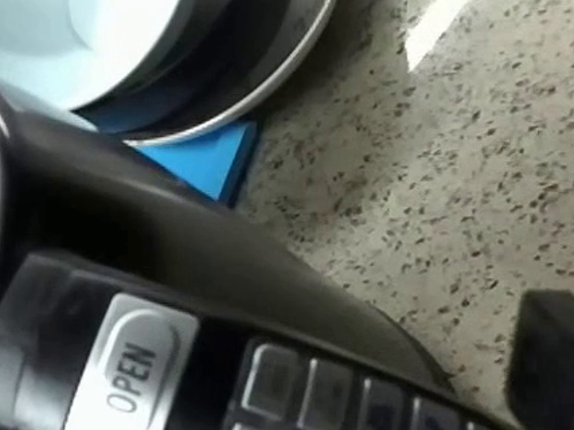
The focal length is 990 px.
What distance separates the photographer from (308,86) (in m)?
0.484

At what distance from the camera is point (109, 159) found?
22.8 centimetres

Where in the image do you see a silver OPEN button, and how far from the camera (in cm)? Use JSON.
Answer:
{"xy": [131, 382], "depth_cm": 17.4}

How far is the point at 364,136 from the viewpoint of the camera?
0.458 m

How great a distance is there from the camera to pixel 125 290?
7.23 inches

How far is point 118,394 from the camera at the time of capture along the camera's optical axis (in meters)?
0.173

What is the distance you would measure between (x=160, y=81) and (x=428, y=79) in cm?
11.6

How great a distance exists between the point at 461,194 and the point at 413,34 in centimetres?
8.6

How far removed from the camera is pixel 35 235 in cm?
18.9

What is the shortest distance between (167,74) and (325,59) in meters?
0.088

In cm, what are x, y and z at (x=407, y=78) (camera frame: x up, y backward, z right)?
(6.0, -46.0, 5.1)

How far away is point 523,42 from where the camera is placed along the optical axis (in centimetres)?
44.1

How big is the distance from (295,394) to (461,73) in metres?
0.292

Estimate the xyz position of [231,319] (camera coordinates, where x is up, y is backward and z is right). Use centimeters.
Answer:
(-1.9, -18.4, -1.0)

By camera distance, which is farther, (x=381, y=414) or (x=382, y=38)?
(x=382, y=38)

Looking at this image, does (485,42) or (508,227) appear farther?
(485,42)

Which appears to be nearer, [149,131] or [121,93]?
[121,93]

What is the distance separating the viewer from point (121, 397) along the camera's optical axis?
6.82 inches
